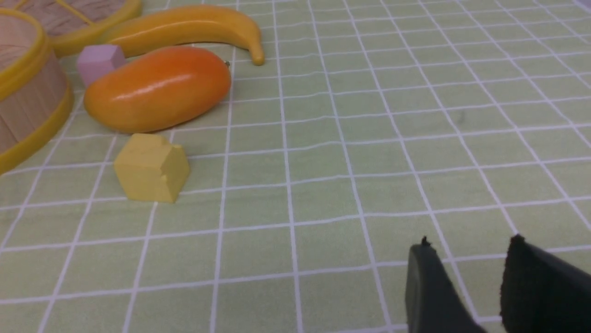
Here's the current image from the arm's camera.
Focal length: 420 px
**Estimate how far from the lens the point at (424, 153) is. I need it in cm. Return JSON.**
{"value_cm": 32.1}

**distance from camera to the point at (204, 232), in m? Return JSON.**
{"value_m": 0.272}

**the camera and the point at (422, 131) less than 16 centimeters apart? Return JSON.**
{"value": false}

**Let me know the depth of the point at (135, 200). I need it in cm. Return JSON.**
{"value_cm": 29.5}

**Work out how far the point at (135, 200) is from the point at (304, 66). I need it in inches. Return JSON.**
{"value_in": 8.5}

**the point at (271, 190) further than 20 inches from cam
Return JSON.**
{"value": false}

